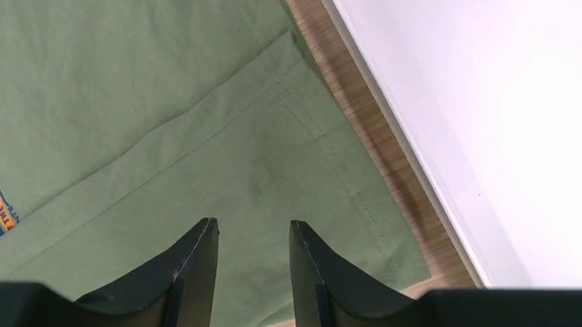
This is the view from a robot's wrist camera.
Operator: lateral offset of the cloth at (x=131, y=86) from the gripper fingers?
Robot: Should be 0.079 meters left.
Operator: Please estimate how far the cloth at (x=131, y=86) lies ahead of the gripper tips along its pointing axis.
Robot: Close to 0.125 meters.
